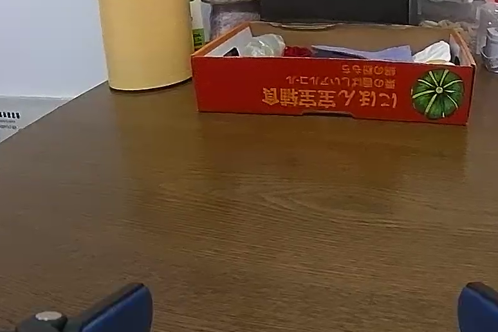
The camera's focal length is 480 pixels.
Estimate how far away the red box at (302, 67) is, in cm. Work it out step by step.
True size ≈ 31.1 cm
Opposite edges: (191, 62), (473, 77)
Apparent size = sqrt((473 - 191)^2 + (77 - 62)^2) = 282 px
Depth = focal length * true size / apparent size = 480 * 31.1 / 282 = 52.9 cm
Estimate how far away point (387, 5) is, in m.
0.722
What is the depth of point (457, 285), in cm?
28.5
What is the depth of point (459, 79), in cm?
48.2
